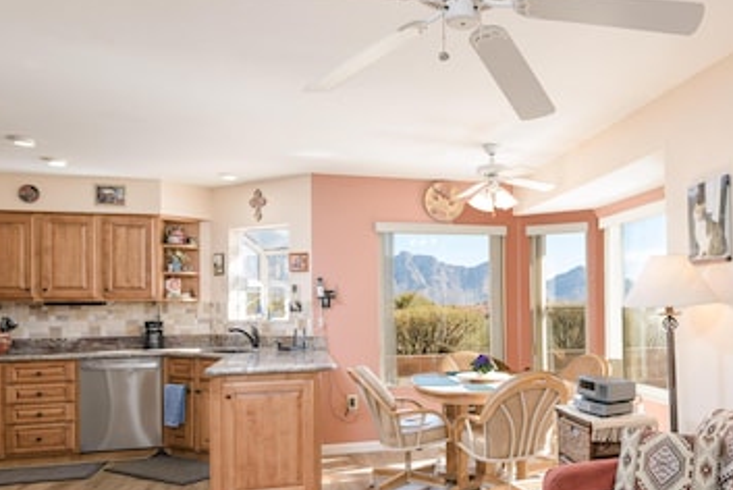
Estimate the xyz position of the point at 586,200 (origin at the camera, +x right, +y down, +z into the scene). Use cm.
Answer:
(193, -39, 535)

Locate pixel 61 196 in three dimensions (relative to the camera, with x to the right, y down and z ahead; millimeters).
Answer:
(-2762, -418, 6574)

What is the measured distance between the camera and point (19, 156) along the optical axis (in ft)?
18.8

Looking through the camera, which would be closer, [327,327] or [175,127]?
[175,127]

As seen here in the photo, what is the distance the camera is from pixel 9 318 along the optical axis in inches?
261

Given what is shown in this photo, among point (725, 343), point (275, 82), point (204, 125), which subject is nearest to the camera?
point (725, 343)

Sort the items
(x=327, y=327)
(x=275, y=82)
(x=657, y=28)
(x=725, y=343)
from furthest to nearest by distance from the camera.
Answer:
(x=327, y=327), (x=275, y=82), (x=725, y=343), (x=657, y=28)

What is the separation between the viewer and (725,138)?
3020 millimetres

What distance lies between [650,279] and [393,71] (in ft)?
5.63

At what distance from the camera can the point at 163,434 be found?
608 centimetres

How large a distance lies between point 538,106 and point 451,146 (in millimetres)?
2536

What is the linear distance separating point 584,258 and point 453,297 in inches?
52.7

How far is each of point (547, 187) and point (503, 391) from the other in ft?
5.56

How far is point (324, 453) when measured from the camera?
5765 millimetres

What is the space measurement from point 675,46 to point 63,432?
579 cm

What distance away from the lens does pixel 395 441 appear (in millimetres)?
4248

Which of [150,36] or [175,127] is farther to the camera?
[175,127]

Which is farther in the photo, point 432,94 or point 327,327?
point 327,327

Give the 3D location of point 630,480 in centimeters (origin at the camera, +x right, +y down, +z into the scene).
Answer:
(110, 98, 243)

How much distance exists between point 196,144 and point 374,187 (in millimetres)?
1692

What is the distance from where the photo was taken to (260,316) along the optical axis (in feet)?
21.7

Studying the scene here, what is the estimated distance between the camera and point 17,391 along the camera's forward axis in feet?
19.8

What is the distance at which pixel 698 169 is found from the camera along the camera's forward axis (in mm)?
3250
